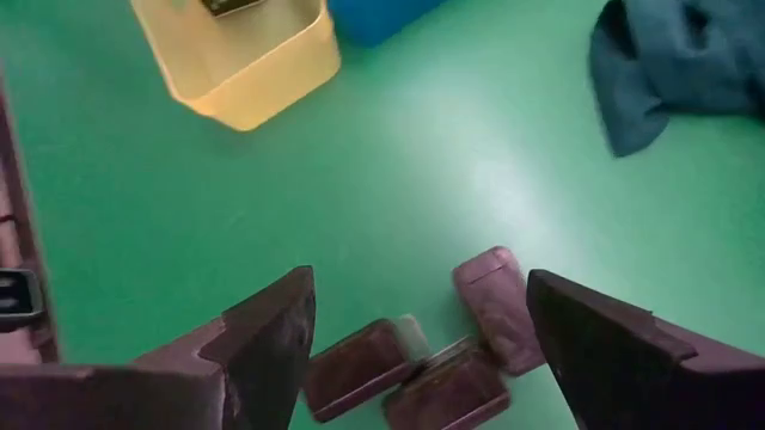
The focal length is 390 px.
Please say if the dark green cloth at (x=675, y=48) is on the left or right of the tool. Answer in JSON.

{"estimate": "right"}

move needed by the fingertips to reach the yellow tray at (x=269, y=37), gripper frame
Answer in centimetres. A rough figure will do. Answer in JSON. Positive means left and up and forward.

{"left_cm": 12, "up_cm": 9, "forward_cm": 29}

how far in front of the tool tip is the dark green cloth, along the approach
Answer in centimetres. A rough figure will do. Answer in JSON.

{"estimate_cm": 17}

